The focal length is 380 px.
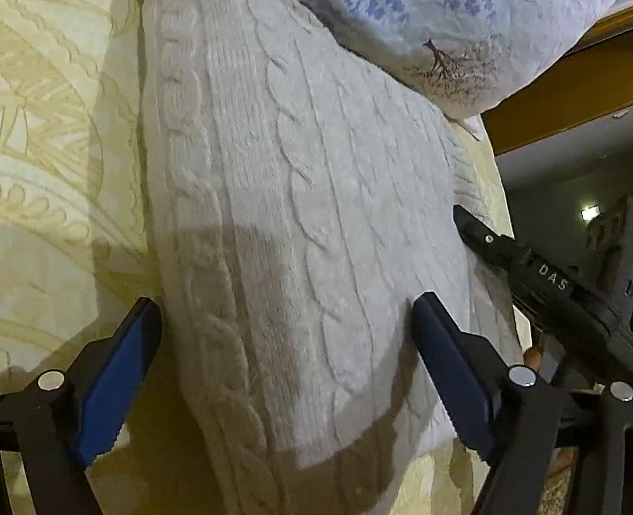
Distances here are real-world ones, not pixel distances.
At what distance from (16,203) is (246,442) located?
98mm

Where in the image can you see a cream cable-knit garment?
(289,193)

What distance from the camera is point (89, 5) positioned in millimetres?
113

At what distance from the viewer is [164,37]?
10.8 cm

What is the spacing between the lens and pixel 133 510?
0.097 metres

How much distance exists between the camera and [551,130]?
1320 mm

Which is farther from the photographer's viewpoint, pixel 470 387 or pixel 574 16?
pixel 574 16

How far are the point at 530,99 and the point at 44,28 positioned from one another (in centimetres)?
169.6

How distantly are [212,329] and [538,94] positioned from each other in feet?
5.552

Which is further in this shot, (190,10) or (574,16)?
(574,16)

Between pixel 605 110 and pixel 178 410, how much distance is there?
1721 millimetres

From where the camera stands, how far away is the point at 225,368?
0.099 m

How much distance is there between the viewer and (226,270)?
10.1 cm

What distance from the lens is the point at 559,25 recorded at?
0.788 ft

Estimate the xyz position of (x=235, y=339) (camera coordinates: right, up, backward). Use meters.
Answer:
(-0.021, -0.022, -0.099)

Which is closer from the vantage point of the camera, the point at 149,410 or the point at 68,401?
the point at 68,401

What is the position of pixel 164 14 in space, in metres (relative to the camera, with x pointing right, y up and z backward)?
(-0.053, 0.085, -0.109)

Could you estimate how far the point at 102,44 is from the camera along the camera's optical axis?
11.8cm
